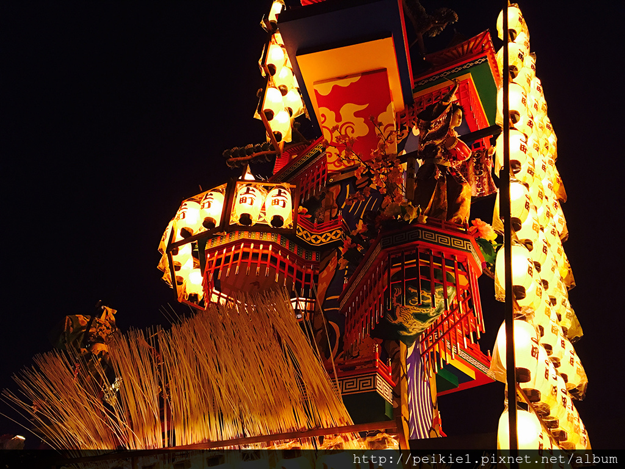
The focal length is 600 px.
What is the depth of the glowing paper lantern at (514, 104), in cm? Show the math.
Edge pixels: (512, 82), (512, 123)
Physical span ≈ 35.1 cm
Span in pixels = 123 − 82 = 41 px
Distance from the camera = focal length × physical span ÷ span in pixels = 600 × 35.1 ÷ 41 = 513.7 cm
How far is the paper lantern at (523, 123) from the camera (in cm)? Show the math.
Edge pixels: (515, 128), (531, 113)
Physical span ≈ 18.3 cm
Span in pixels = √((531 − 515)² + (128 − 113)²) = 22 px
Distance from the camera = focal length × physical span ÷ span in pixels = 600 × 18.3 ÷ 22 = 499.1 cm
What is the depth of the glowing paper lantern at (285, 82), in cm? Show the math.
Edge pixels: (276, 87), (292, 71)
Physical span ≈ 24.4 cm
Span in pixels = √((292 − 276)² + (87 − 71)²) = 23 px
Distance from the camera = focal length × physical span ÷ span in pixels = 600 × 24.4 ÷ 23 = 636.5 cm
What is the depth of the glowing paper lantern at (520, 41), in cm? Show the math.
Edge pixels: (515, 38), (529, 51)
Physical span ≈ 20.3 cm
Span in pixels = √((529 − 515)² + (51 − 38)²) = 19 px
Distance from the camera = focal length × physical span ÷ span in pixels = 600 × 20.3 ÷ 19 = 641.1 cm
